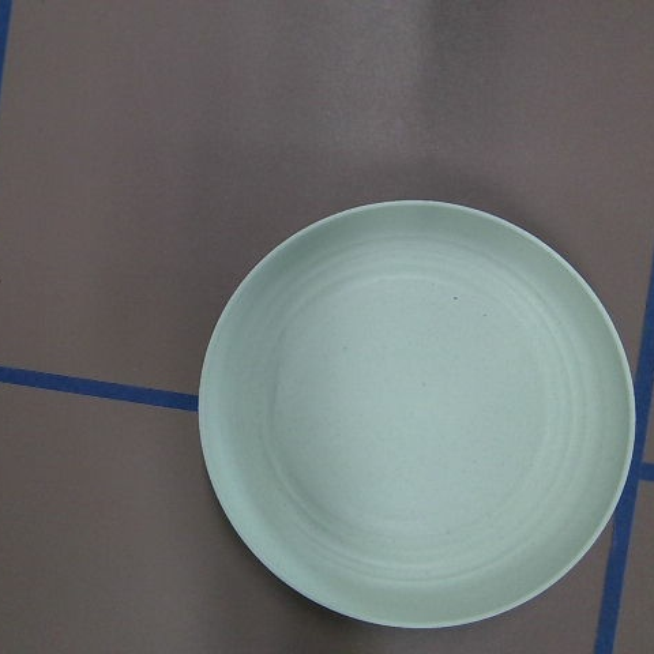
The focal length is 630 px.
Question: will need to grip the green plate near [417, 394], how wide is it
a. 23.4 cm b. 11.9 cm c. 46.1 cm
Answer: a. 23.4 cm

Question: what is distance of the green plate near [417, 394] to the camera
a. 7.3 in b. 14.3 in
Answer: b. 14.3 in

